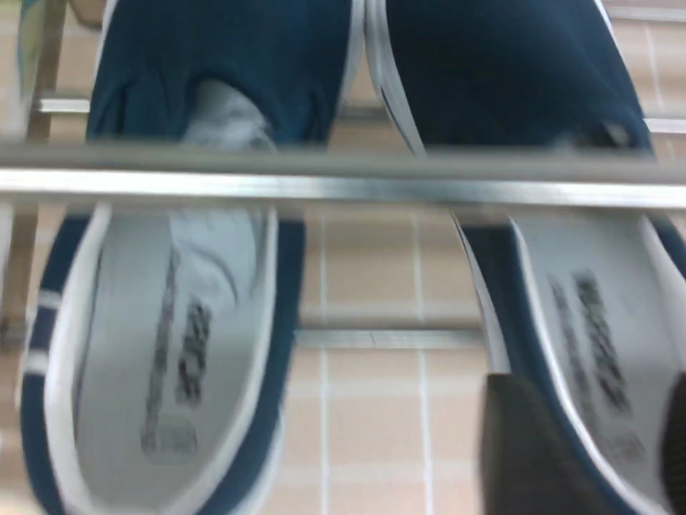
Check which of pixel (357,119) and pixel (4,481) is farther from the camera.
Pixel (357,119)
how far away is pixel (438,273) from the camera in this shot
About 13.2 in
the depth at pixel (338,258)?
About 13.3 in
In this picture, how far from the camera is pixel (306,380)?
About 12.3 in
